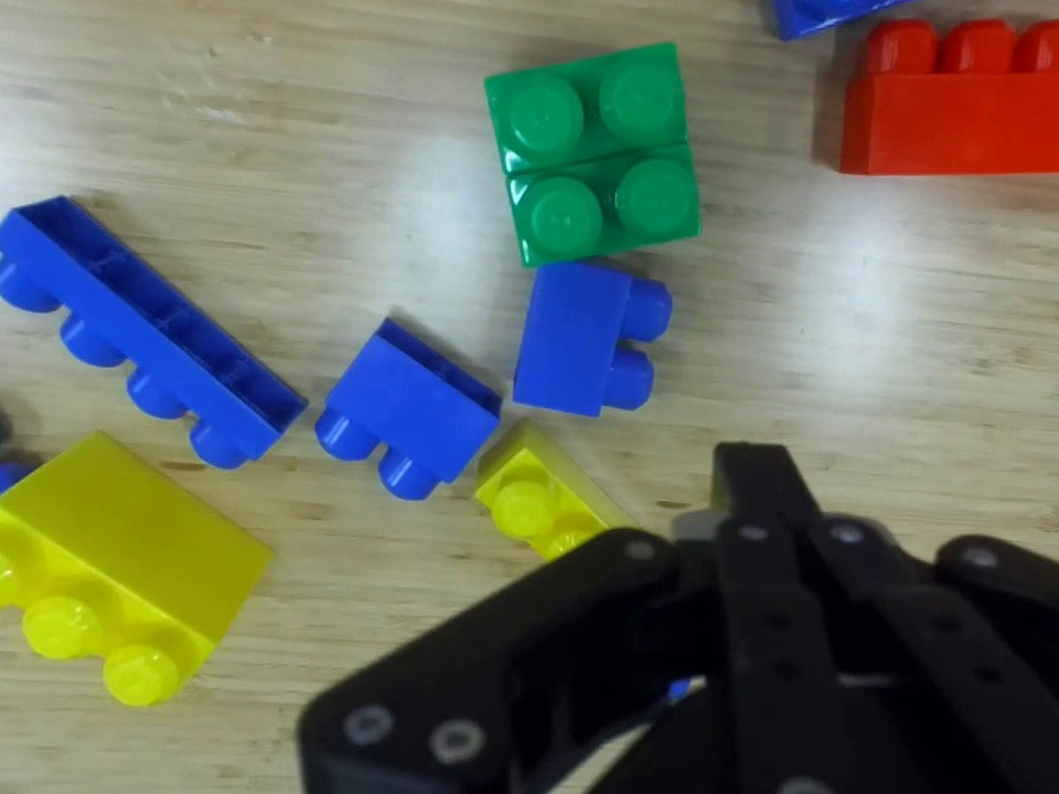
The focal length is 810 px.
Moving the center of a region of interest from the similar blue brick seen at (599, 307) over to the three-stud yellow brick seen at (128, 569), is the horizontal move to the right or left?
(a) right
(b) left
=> b
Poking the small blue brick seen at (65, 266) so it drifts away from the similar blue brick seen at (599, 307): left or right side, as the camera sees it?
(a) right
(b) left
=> a
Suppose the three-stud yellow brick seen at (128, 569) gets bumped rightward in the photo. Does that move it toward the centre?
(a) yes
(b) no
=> a
